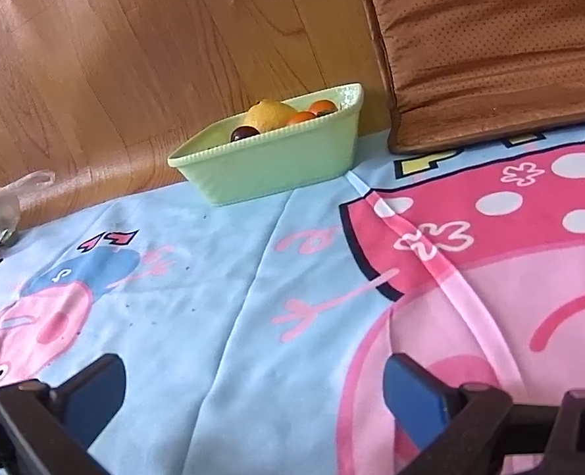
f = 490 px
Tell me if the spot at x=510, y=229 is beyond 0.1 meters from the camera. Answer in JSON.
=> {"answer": true}
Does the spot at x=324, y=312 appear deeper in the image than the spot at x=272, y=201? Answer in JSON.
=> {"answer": false}
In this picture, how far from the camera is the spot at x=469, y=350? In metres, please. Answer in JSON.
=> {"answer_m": 0.180}
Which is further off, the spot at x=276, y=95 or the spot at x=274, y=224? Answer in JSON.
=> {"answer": "spot at x=276, y=95"}
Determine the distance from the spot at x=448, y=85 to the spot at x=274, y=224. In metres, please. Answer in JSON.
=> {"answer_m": 0.257}
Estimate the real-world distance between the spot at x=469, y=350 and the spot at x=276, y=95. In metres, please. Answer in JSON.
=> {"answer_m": 0.420}
